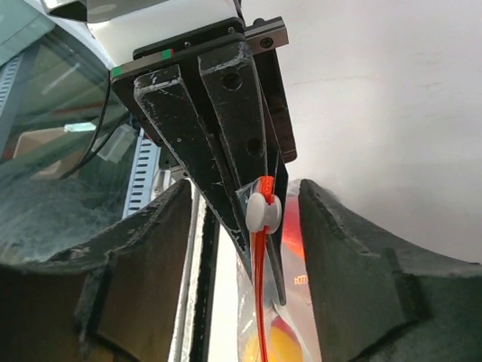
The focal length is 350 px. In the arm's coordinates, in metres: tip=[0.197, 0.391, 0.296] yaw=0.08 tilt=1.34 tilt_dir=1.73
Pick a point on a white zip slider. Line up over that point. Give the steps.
White zip slider: pixel (262, 214)
Going straight down, the gripper lands at: (252, 192)
Gap right in the picture ≈ 0.006 m
Gap up in the picture ≈ -0.012 m
Picture right, in the arm's axes = (cos(yaw), sin(yaw)) = (cos(0.08), sin(0.08)) = (0.997, 0.080)
Picture up, in the arm's axes = (-sin(yaw), cos(yaw)) = (-0.080, 0.997)
Move = gap right * picture right + gap up * picture up = 0.006 * (0.997, 0.080) + (-0.012) * (-0.080, 0.997) = (0.007, -0.011) m
Goal = tip + move = (0.197, 0.391) + (0.007, -0.011) = (0.204, 0.380) m
Length of the move = sqrt(0.007^2 + (-0.011)^2) = 0.013 m
Lined up before moving (within 0.02 m)? 0.013 < 0.02, so yes
